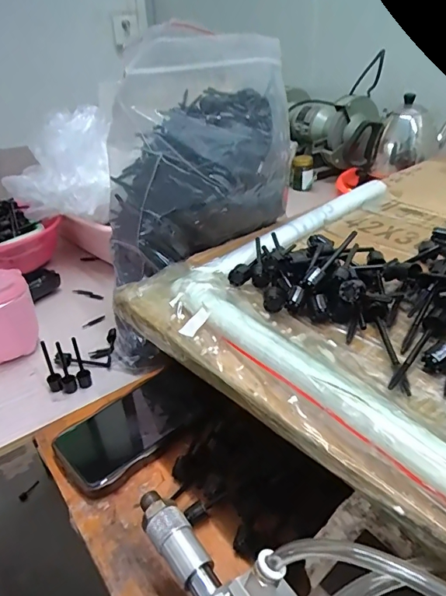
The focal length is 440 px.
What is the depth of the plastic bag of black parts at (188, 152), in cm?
45.4
